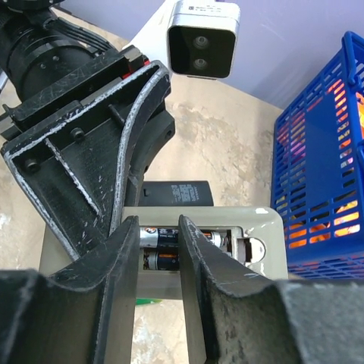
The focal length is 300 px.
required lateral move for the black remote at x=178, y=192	right
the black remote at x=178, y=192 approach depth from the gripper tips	20.5cm
